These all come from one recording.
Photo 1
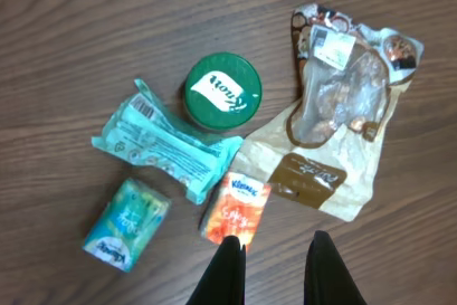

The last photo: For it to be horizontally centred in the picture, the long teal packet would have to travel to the right.
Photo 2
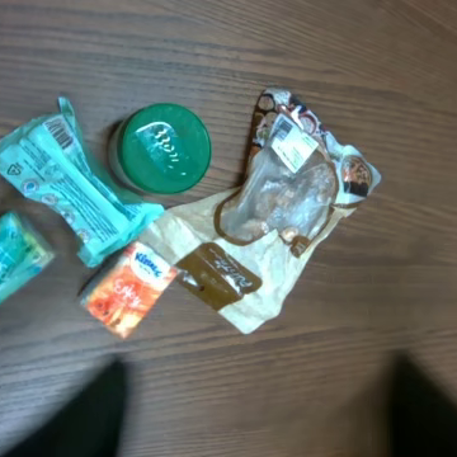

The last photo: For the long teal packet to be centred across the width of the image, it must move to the right.
